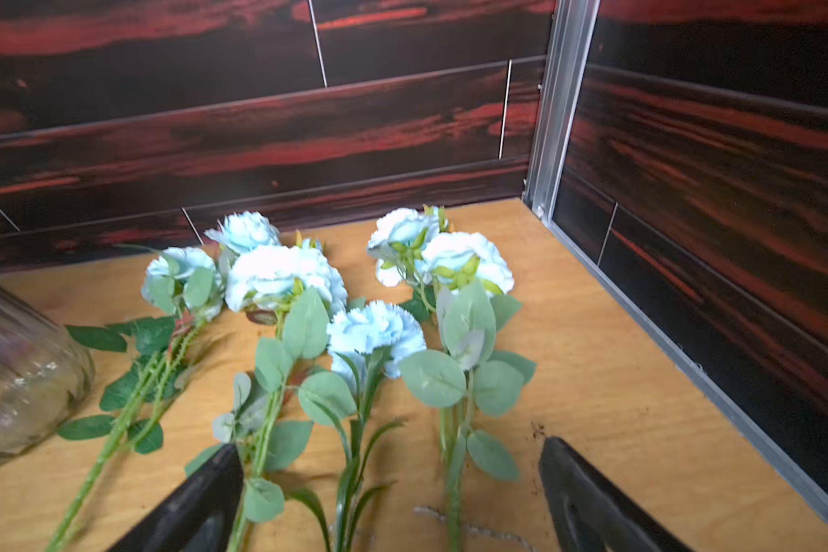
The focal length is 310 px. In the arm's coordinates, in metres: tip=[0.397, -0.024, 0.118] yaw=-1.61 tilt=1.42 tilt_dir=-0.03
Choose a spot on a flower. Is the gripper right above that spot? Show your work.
Flower: pixel (265, 272)
Spot straight below the gripper: below the picture
Gap right in the picture ≈ -0.103 m
Gap up in the picture ≈ 0.161 m
Picture right, in the arm's axes = (cos(yaw), sin(yaw)) = (cos(-1.61), sin(-1.61)) = (-0.039, -0.999)
Picture up, in the arm's axes = (-sin(yaw), cos(yaw)) = (0.999, -0.039)
Move = gap right * picture right + gap up * picture up = -0.103 * (-0.039, -0.999) + 0.161 * (0.999, -0.039) = (0.165, 0.097) m
New position = tip + move = (0.397, -0.024) + (0.165, 0.097) = (0.562, 0.073) m
Distance to move = sqrt(0.165^2 + 0.097^2) = 0.191 m
Lined up (within 0.02 m)? 0.191 >= 0.02, so no
